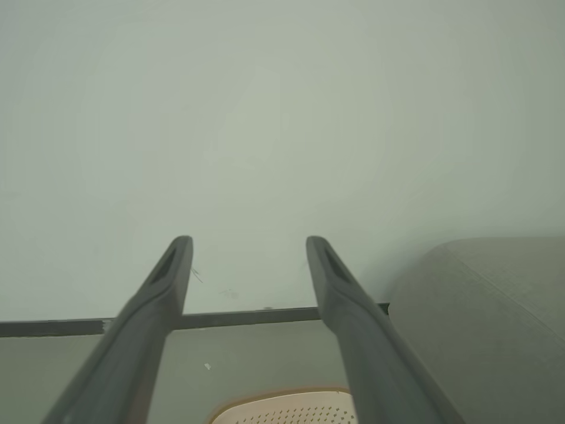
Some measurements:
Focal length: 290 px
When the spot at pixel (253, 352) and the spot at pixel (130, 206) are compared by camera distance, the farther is the spot at pixel (253, 352).
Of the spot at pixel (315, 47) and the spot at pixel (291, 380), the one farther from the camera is the spot at pixel (291, 380).
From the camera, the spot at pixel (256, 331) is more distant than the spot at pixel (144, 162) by 24 cm.
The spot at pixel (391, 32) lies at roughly 48 cm from the camera.
